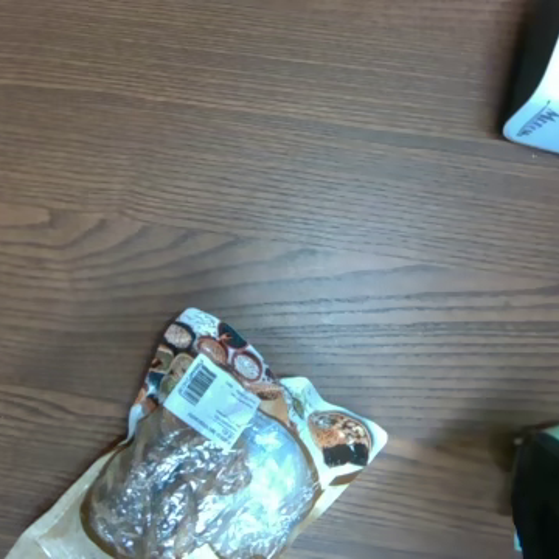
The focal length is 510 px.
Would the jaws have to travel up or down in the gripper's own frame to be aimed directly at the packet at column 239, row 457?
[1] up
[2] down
2
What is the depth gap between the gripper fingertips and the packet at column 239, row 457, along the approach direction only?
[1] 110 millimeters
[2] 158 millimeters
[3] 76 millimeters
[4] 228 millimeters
2
